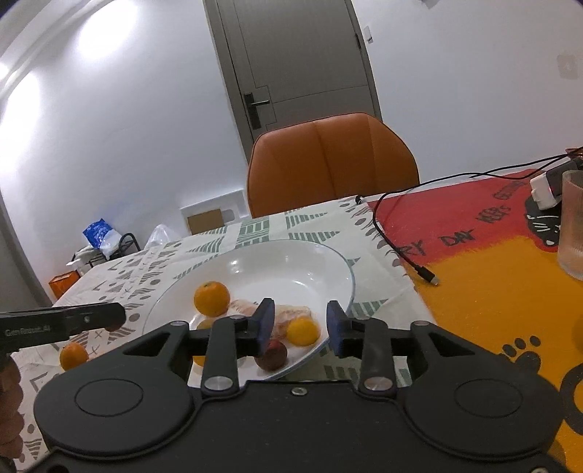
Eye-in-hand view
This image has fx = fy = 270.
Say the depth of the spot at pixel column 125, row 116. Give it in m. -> 1.42 metres.
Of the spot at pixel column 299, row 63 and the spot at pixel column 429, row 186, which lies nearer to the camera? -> The spot at pixel column 429, row 186.
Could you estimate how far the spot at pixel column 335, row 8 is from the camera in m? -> 1.24 metres.
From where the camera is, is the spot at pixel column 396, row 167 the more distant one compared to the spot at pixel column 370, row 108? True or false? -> False.
